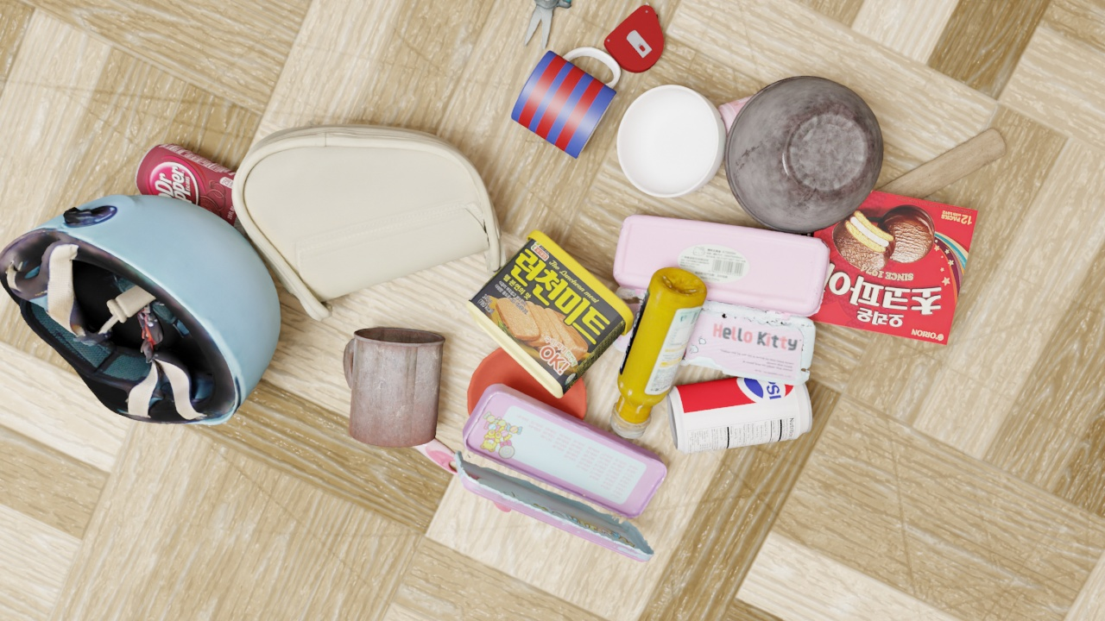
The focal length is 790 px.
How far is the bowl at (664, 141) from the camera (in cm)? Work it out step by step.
Edges: (671, 84), (671, 198)
Physical size: about 11.1 cm
Apparent size = 198 - 84 = 114 px
Depth = focal length * physical size / apparent size = 790 * 11.1 / 114 = 76.9 cm
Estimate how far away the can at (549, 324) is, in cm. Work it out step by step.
Edges: (499, 268), (598, 358)
Physical size: about 12.9 cm
Apparent size = sqrt((598 - 499)^2 + (358 - 268)^2) = 134 px
Depth = focal length * physical size / apparent size = 790 * 12.9 / 134 = 76.1 cm
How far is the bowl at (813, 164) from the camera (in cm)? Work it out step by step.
Edges: (725, 152), (883, 152)
Physical size: about 14.2 cm
Apparent size = 883 - 725 = 158 px
Depth = focal length * physical size / apparent size = 790 * 14.2 / 158 = 71.0 cm
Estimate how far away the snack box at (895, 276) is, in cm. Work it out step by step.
Edges: (814, 236), (966, 265)
Physical size: about 15.2 cm
Apparent size = sqrt((966 - 814)^2 + (265 - 236)^2) = 155 px
Depth = focal length * physical size / apparent size = 790 * 15.2 / 155 = 77.5 cm
